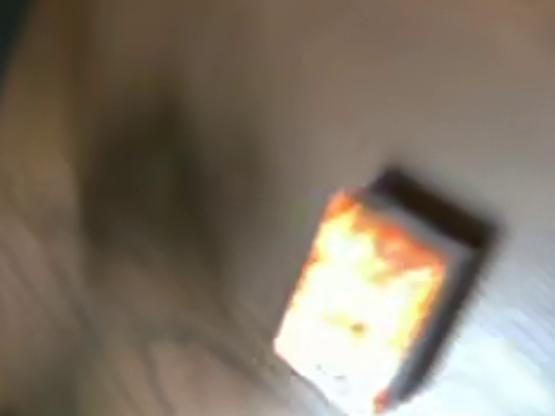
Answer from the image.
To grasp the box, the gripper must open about 2.4 inches.
